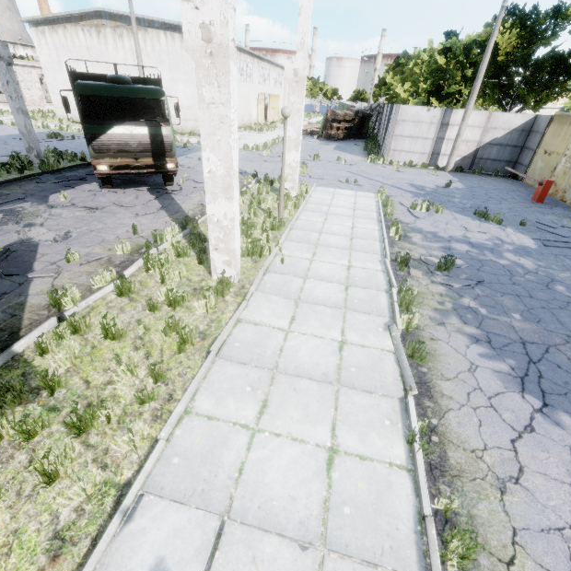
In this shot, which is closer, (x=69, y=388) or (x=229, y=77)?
(x=69, y=388)

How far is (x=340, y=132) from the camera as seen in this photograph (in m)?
32.1

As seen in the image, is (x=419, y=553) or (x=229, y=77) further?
(x=229, y=77)

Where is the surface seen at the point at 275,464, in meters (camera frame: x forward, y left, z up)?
(3.52, 0.12, -2.12)

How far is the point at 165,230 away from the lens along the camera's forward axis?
8.52 metres

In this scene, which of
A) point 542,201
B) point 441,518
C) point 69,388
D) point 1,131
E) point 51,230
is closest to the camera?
point 441,518

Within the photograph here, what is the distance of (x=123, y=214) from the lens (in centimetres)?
995

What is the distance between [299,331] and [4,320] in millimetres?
5311

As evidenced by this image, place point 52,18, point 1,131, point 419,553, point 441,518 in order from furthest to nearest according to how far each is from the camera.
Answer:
point 52,18, point 1,131, point 441,518, point 419,553

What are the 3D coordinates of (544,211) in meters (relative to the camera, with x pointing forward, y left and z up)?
(13.54, -11.89, 3.41)

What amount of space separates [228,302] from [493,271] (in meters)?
7.21

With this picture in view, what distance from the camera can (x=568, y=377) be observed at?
5003mm

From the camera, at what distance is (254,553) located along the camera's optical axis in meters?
2.80

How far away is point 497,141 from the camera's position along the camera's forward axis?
19.8m

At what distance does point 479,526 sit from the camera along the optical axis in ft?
10.3

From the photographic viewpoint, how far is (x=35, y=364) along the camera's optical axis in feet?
14.8

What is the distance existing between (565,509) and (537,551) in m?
0.69

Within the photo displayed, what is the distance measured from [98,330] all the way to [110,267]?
180cm

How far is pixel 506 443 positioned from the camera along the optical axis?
3937 millimetres

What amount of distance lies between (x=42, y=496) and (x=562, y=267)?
1225cm

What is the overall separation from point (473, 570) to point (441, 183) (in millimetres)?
18189

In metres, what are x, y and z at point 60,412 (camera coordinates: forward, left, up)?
(3.89, 2.97, -1.67)

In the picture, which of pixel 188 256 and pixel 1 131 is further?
pixel 1 131
